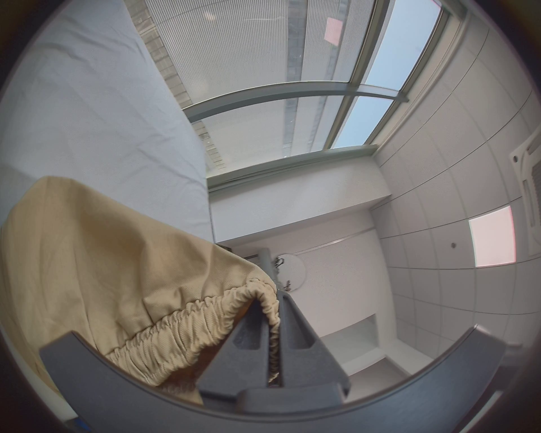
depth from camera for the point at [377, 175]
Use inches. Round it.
~82 in
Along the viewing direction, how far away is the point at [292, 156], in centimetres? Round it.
~194 cm
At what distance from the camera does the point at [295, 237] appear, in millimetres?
~2518 mm
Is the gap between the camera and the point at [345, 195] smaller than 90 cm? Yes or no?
no
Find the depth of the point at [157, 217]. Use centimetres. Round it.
~50 cm
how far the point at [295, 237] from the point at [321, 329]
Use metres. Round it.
~1.80 m
